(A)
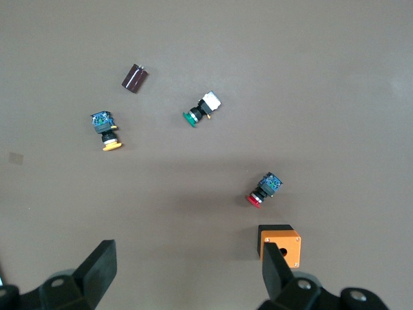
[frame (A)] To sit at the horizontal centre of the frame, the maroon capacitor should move right.
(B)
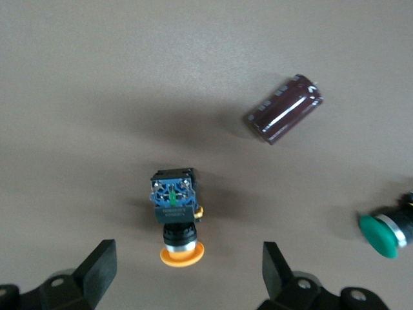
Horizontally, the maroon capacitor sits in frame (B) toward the right.
